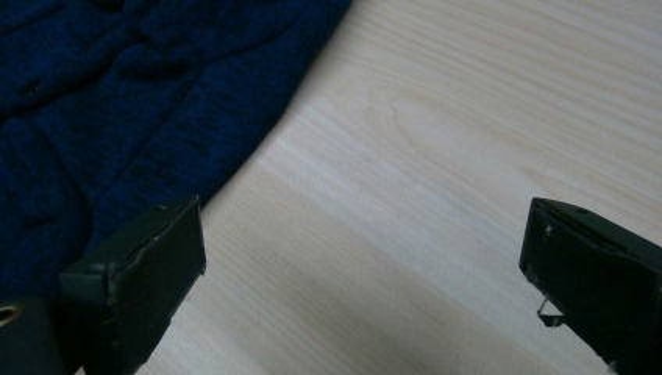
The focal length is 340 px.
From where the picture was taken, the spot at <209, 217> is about 15.2 cm away.
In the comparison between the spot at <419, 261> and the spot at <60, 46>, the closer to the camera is the spot at <419, 261>.
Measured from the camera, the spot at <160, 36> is 17.8 cm away.
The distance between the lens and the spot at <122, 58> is 17.8 cm.
